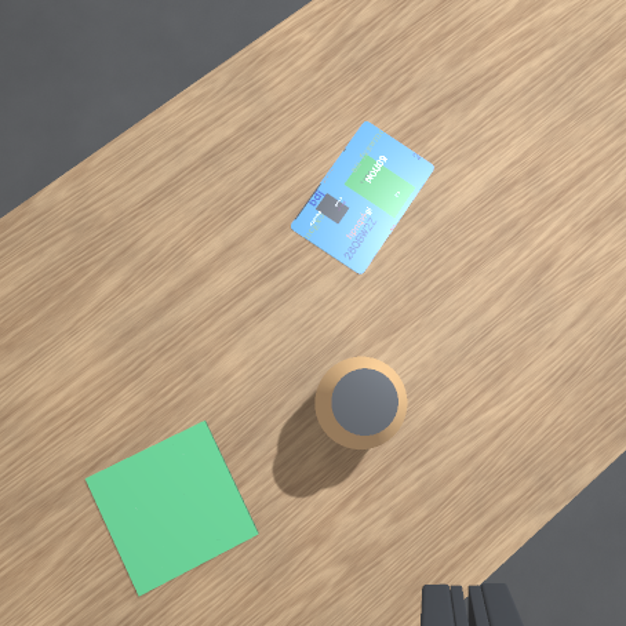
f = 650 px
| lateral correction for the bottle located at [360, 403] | left |
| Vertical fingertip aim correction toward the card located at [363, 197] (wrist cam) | up |
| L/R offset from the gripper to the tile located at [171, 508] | 6 inches to the left |
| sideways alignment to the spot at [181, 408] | 5 inches to the left |
